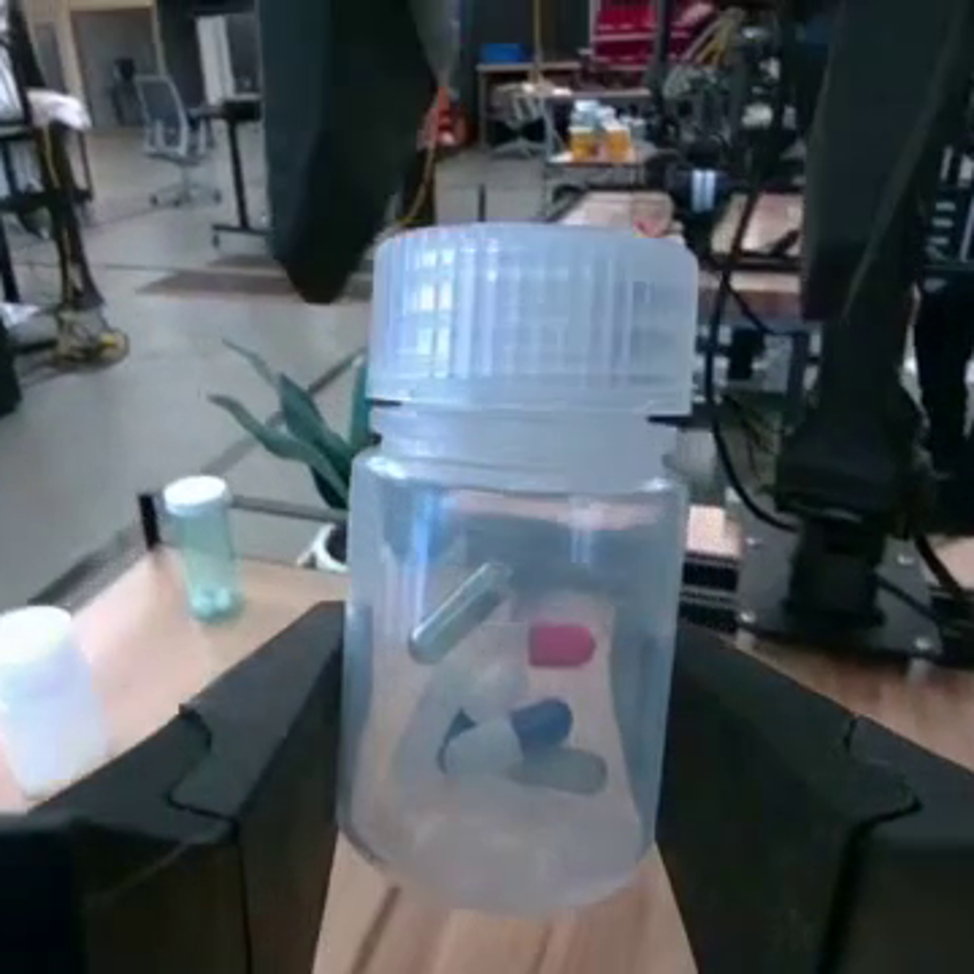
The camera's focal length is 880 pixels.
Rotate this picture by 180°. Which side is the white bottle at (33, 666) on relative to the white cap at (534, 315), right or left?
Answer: Right
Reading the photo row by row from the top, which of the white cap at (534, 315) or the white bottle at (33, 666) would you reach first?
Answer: The white cap
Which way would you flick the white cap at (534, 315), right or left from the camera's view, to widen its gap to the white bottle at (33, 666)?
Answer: Right
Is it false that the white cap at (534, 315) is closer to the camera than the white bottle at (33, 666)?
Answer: No
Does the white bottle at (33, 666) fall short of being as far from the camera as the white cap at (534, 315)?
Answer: No
